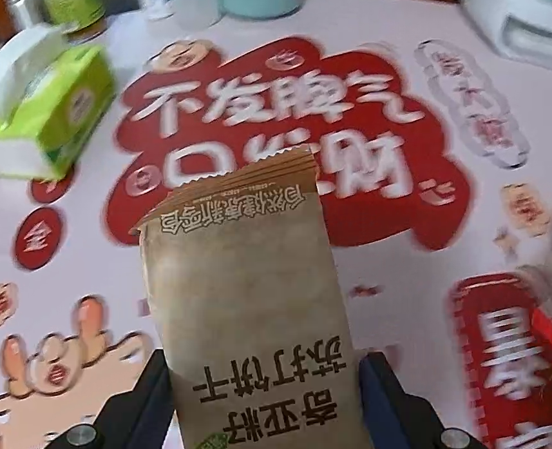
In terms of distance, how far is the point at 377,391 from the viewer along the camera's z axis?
0.09 metres

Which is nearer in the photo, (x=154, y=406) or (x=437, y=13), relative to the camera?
(x=154, y=406)

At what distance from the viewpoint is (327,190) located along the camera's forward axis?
12.59 inches

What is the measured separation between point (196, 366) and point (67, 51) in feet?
1.22

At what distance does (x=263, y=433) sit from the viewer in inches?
3.93

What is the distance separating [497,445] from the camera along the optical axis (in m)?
0.21

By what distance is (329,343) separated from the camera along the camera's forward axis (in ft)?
0.35

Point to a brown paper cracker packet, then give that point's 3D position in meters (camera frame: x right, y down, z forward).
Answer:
(254, 339), at (-0.006, 0.031, 0.105)

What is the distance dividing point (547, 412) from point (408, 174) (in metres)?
0.23

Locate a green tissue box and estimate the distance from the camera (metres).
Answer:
(46, 106), 0.295 metres

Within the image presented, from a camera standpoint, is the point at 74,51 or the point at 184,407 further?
the point at 74,51

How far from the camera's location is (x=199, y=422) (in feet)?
0.33

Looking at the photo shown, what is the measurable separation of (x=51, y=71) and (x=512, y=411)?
0.48 meters

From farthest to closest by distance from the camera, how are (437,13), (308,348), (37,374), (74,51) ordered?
1. (437,13)
2. (74,51)
3. (37,374)
4. (308,348)

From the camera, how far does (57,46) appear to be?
1.070 ft

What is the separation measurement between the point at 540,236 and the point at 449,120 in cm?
14.9

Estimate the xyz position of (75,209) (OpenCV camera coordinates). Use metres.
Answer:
(-0.174, -0.016, 0.314)

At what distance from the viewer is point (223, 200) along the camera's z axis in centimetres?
11.4

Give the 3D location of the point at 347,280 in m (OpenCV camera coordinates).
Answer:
(0.051, 0.039, 0.277)
